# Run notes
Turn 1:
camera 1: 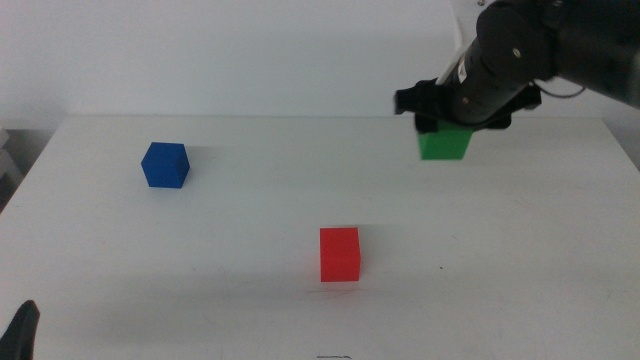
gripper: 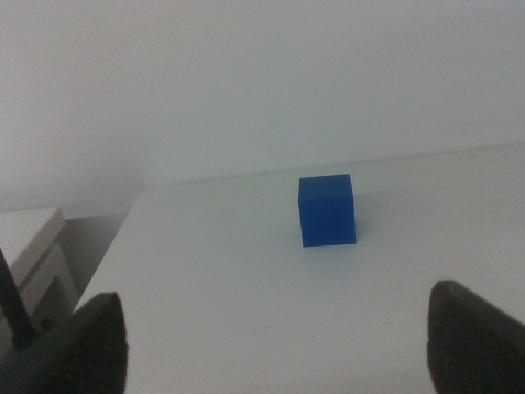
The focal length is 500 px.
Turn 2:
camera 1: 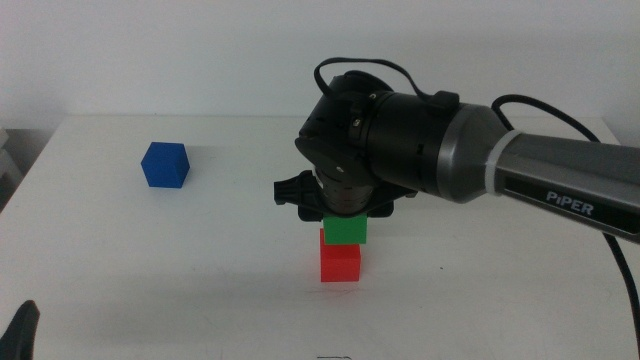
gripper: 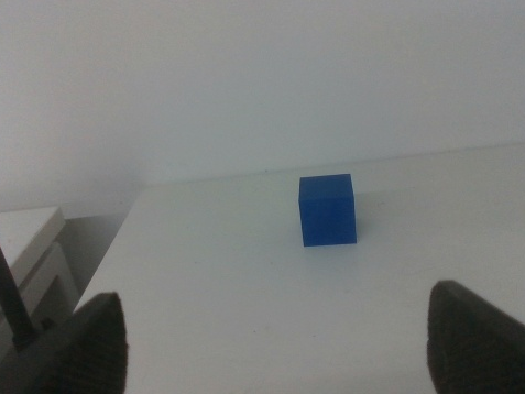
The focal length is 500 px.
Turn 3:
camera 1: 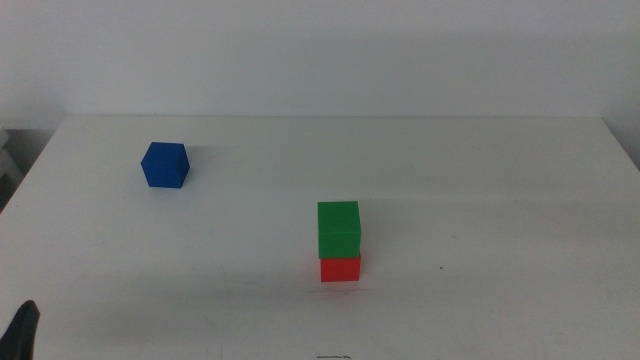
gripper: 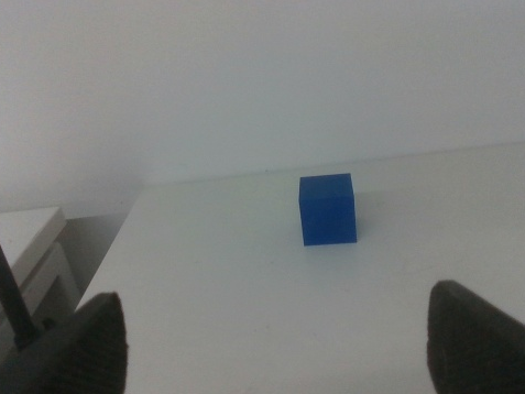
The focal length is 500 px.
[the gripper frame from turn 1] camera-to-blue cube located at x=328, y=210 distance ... 45.5 centimeters
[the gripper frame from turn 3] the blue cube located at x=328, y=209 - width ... 4.9 centimeters
